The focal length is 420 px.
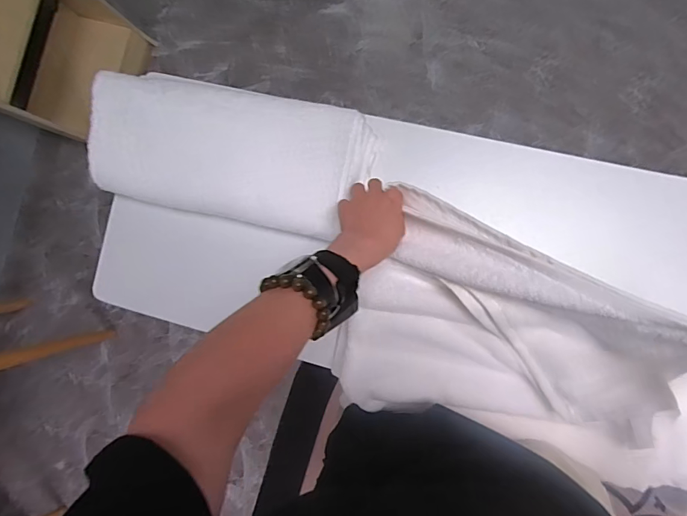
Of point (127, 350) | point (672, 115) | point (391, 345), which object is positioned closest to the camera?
point (391, 345)

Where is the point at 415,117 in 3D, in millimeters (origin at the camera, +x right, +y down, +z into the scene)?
(241, -468, 1401)

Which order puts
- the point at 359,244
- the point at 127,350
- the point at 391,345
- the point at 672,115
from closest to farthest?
the point at 359,244, the point at 391,345, the point at 672,115, the point at 127,350

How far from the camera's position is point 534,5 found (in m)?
1.336

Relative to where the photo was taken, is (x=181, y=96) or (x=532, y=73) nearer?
(x=181, y=96)

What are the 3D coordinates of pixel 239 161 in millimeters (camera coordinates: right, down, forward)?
(-156, -146, 645)

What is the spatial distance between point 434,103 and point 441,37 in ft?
0.699

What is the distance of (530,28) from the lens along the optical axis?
1.333 meters

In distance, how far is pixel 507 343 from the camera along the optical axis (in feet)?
1.771

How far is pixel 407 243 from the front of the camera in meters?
0.557

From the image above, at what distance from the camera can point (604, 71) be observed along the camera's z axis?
1.315 metres

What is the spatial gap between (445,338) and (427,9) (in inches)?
48.47

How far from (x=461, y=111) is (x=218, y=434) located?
1344 mm

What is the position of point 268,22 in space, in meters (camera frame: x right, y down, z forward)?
(-0.257, -0.816, 1.469)

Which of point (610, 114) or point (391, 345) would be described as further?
point (610, 114)

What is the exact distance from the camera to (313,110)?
0.588 m

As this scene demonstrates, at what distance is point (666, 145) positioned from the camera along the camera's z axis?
126.8 cm

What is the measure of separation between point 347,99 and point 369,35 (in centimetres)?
22.1

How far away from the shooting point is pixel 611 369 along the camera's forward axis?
48.4 cm

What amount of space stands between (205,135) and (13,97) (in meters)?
0.890

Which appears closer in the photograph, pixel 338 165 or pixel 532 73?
pixel 338 165

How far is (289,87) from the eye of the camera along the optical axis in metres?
1.457

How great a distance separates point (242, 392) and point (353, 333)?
321 millimetres
